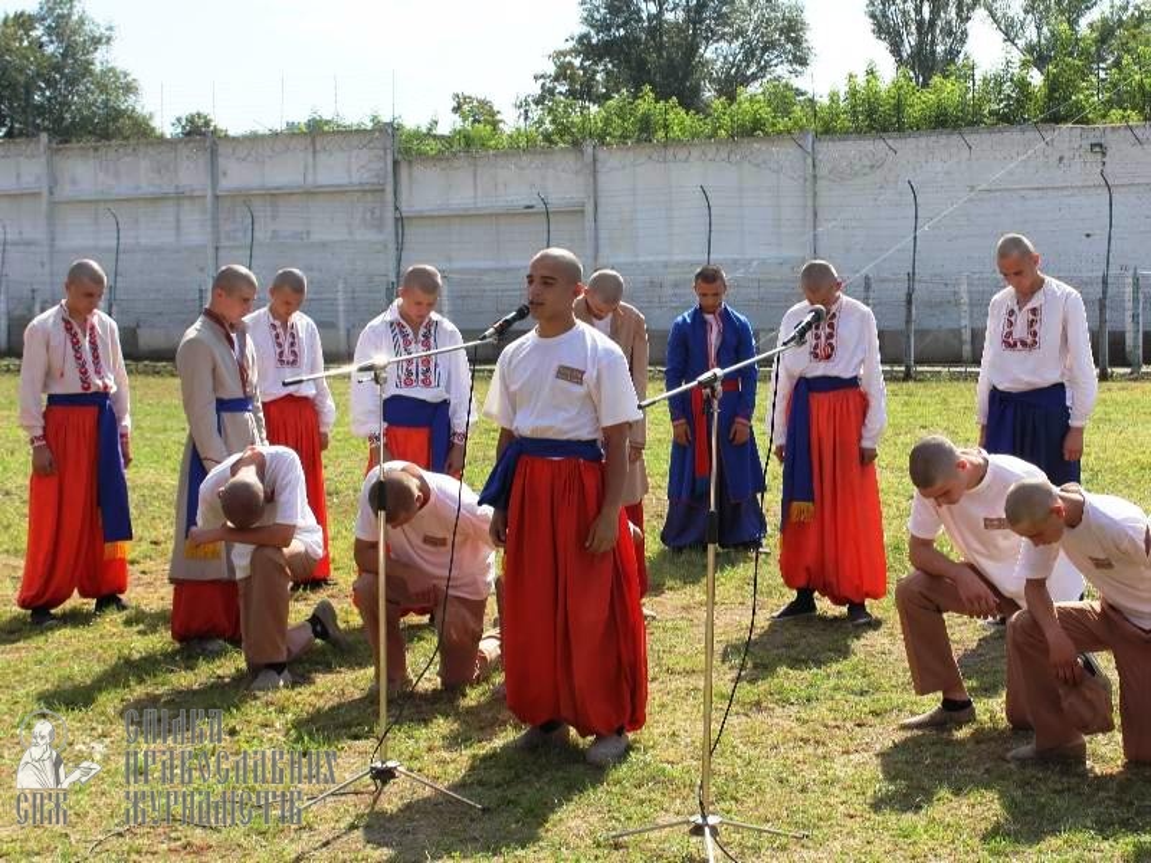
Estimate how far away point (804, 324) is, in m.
4.971
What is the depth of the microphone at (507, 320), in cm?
527.7
